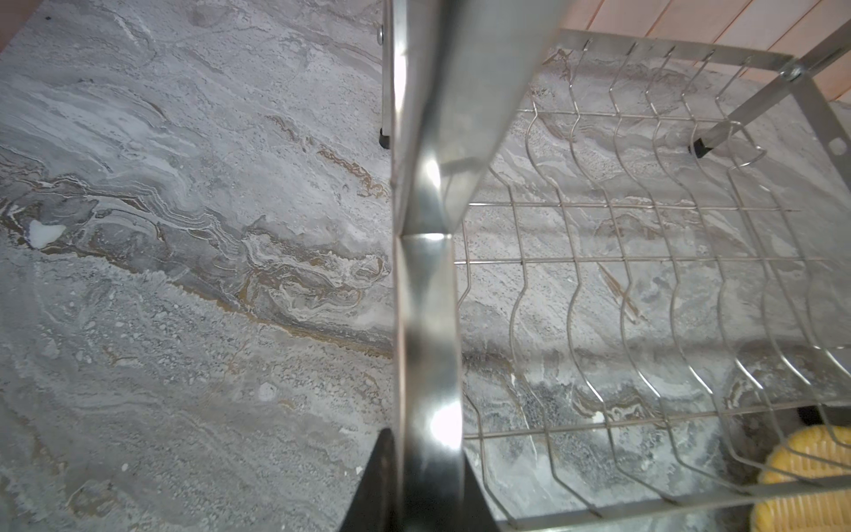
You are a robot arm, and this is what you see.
**What side-to-side motion aligns the claw with the steel dish rack near (622, 272)?
A) left: 16.9 cm B) right: 16.9 cm**
B

**What forward distance along the tool axis separates the fingertips from the steel dish rack near (622, 272)?
A) 10.3 cm B) 6.9 cm C) 15.3 cm D) 4.7 cm**
C

